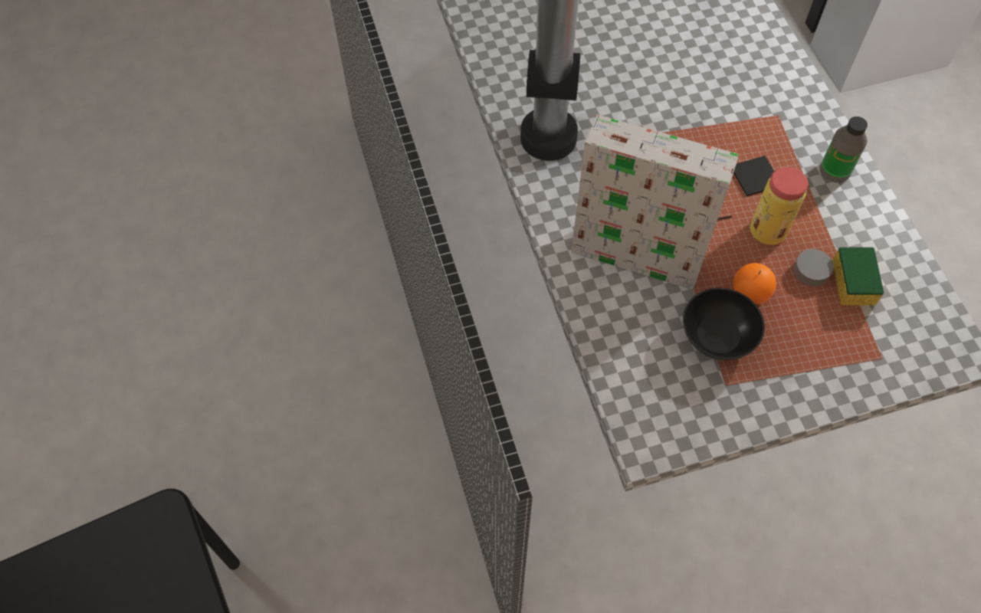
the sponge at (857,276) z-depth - 1.52 m.
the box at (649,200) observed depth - 1.40 m.
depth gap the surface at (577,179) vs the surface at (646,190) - 0.28 m.
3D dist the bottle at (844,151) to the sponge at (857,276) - 0.22 m.
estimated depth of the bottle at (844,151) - 1.59 m.
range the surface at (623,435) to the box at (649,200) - 0.35 m.
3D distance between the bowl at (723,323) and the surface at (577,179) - 0.36 m.
